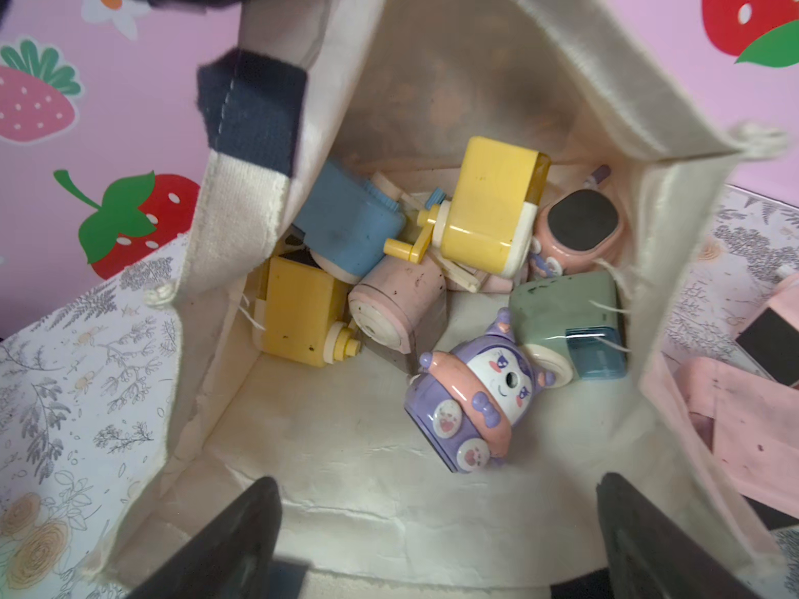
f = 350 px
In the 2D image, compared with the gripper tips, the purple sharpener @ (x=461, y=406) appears higher.
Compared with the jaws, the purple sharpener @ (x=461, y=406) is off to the right.
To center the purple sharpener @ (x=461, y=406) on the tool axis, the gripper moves 0.5 in right and 2.0 in down.
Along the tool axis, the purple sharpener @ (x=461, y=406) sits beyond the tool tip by 3.6 in.
